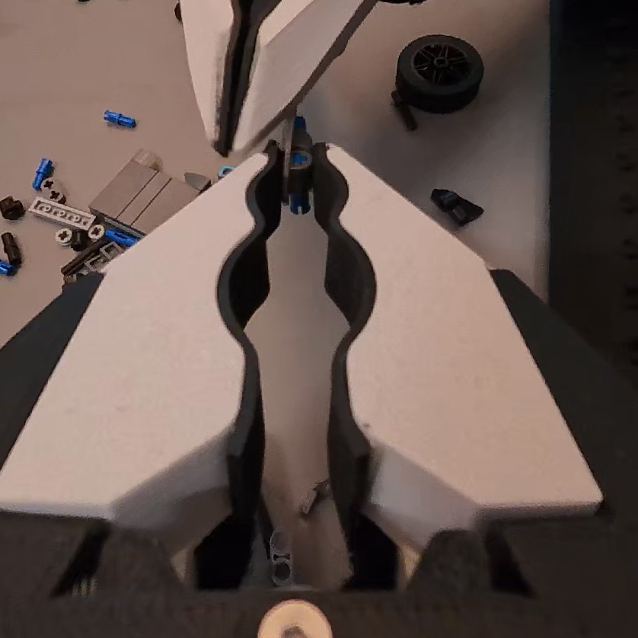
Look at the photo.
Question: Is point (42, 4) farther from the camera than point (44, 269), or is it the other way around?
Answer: point (42, 4)

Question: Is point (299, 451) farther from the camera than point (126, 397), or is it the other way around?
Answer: point (299, 451)

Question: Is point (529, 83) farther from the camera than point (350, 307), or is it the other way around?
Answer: point (529, 83)

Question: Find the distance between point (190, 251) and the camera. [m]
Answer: 0.098

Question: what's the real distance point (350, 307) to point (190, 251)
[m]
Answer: 0.028

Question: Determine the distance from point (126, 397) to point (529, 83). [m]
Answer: 0.295

